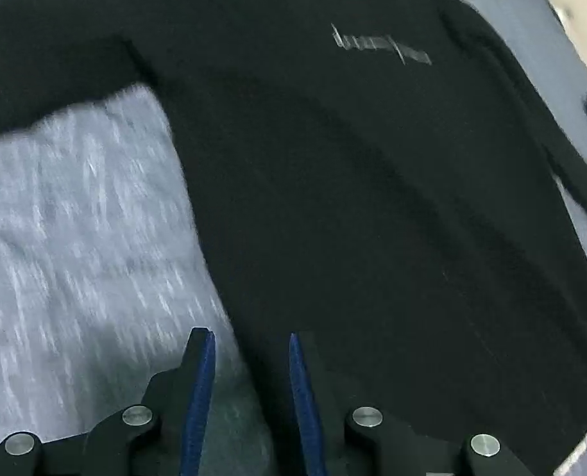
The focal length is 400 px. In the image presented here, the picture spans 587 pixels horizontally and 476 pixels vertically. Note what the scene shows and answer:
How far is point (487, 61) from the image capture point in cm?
42.1

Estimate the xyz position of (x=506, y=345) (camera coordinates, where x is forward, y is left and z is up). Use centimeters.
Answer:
(27.0, -16.9, -8.4)

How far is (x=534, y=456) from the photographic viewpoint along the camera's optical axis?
240mm

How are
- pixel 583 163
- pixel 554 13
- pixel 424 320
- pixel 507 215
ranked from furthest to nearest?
pixel 554 13
pixel 583 163
pixel 507 215
pixel 424 320

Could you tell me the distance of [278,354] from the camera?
193 millimetres

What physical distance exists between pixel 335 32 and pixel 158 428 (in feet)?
1.11

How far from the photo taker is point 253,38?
0.854 feet

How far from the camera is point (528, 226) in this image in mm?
335

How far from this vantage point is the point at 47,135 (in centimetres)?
17.8

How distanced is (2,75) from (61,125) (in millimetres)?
48

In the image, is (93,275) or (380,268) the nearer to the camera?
(93,275)

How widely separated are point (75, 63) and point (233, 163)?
4.34 inches

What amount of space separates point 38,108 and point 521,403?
387 millimetres

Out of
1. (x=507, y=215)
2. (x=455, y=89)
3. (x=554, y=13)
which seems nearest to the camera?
(x=507, y=215)

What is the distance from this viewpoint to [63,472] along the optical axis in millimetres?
57

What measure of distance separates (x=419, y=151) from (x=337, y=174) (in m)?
0.09

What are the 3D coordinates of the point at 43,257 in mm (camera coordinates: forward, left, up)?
(162, 119, -10)

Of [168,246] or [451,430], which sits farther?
[451,430]

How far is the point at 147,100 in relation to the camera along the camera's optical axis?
0.21 metres

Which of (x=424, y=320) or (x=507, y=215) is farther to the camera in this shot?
(x=507, y=215)

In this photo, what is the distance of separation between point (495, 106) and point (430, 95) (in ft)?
0.37

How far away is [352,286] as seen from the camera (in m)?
0.22

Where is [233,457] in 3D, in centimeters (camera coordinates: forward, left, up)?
(16.8, 2.7, -10.7)
